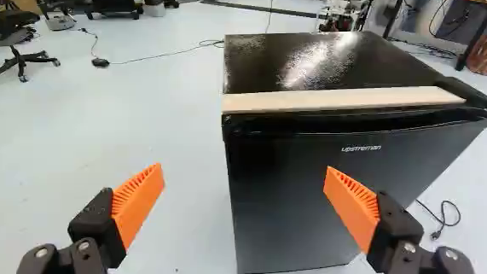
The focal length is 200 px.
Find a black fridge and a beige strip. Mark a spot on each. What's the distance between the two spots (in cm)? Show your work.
Black fridge: pixel (394, 148), depth ≈ 37.0 cm
Beige strip: pixel (307, 100), depth ≈ 35.8 cm
Gap across the image ≈ 18.5 cm
Depth gap = 37.0 - 35.8 = 1.2 cm
Straight-line distance = √(gap across the image² + depth gap²) = √(18.5² + 1.2²) = 18.5 cm
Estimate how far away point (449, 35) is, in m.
2.471
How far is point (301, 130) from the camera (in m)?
0.331
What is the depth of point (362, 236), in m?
0.126
